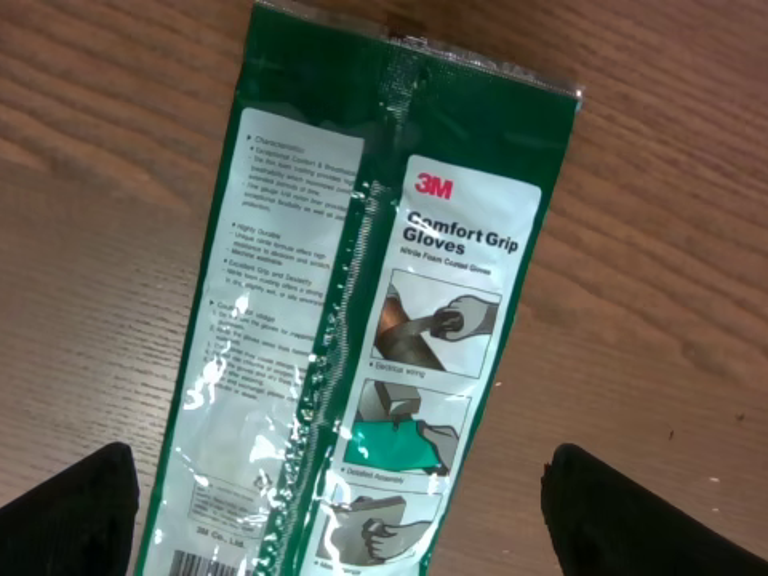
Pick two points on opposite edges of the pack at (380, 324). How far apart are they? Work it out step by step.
Actual size ≈ 13.4 cm
Edge pixels: (198, 285), (501, 351)
Size in the image = √((501 - 198)² + (351 - 285)²) = 310 px
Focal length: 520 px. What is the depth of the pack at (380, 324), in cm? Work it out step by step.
Depth = focal length × actual size / size in the image = 520 × 13.4 / 310 = 22.5 cm
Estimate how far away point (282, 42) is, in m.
0.21
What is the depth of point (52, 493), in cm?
7.2
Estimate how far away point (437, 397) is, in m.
0.23
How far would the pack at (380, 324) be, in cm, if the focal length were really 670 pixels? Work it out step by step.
Depth = focal length × actual size / size in the image = 670 × 13.4 / 310 = 29.0 cm
